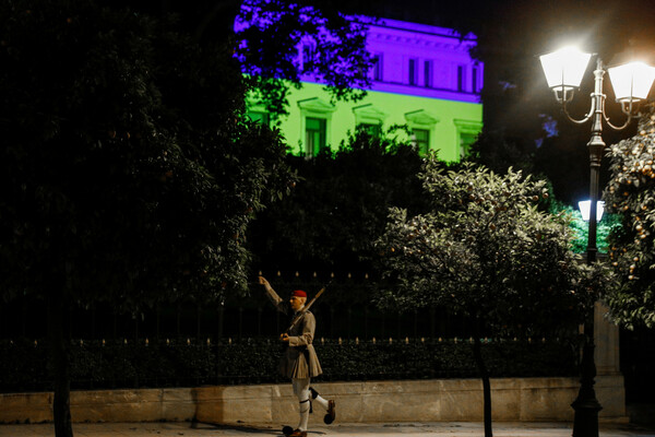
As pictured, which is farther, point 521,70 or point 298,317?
point 521,70

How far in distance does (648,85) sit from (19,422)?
9088 millimetres

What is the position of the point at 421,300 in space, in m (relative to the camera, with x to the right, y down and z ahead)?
(1.20, 1.05, 10.89)

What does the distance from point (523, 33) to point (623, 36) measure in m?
4.71

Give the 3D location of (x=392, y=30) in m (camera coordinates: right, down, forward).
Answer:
(3.86, -11.19, 50.91)

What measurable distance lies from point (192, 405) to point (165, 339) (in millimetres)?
986

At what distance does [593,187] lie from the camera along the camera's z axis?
10797mm

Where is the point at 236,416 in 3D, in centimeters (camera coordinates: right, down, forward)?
(-127, 277, 1198)

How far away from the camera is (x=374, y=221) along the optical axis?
18.0 metres

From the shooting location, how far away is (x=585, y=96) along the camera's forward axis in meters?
24.1

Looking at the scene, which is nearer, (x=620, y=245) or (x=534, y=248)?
(x=534, y=248)

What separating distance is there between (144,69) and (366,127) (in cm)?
1472

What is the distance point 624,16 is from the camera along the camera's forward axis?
22.5 meters

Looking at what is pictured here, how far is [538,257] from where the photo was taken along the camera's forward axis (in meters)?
10.3

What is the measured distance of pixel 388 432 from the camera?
12.2 meters

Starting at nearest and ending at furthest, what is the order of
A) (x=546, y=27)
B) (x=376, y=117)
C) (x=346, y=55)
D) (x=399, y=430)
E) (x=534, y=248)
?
(x=534, y=248) → (x=399, y=430) → (x=346, y=55) → (x=546, y=27) → (x=376, y=117)

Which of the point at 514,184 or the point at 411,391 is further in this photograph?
the point at 411,391

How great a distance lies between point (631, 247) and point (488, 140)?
1169 cm

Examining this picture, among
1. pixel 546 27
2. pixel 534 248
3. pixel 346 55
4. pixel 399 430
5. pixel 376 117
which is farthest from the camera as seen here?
pixel 376 117

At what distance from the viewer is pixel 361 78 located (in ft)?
70.3

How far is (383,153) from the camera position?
65.7 feet

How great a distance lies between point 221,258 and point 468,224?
333cm

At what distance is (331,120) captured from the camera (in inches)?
1999
